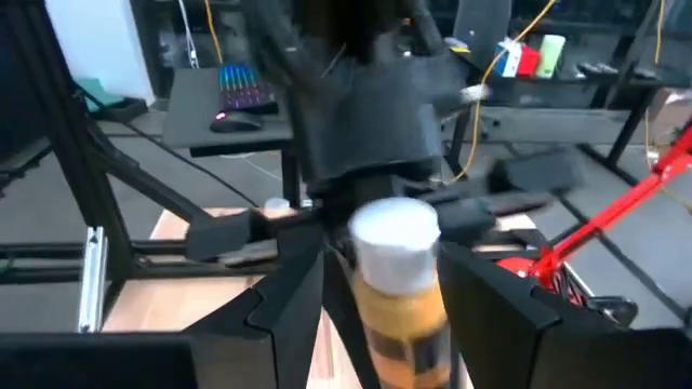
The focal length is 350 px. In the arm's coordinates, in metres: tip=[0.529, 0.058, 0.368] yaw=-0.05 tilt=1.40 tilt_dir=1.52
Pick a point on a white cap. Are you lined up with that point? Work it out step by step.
White cap: pixel (393, 225)
Where the gripper would land if lowered vertically: (385, 275)
Gap right in the picture: about 0.003 m
Gap up in the picture: about 0.011 m
Picture right, in the arm's axes = (cos(yaw), sin(yaw)) = (cos(-0.05), sin(-0.05)) = (0.999, -0.050)
Picture up, in the arm's axes = (-sin(yaw), cos(yaw)) = (0.050, 0.999)
Move = gap right * picture right + gap up * picture up = 0.003 * (0.999, -0.050) + 0.011 * (0.050, 0.999) = (0.004, 0.011) m
New position = tip + move = (0.529, 0.058) + (0.004, 0.011) = (0.533, 0.069) m
Length of the move = sqrt(0.004^2 + 0.011^2) = 0.012 m
Lined up (within 0.02 m)? 0.012 < 0.02, so yes
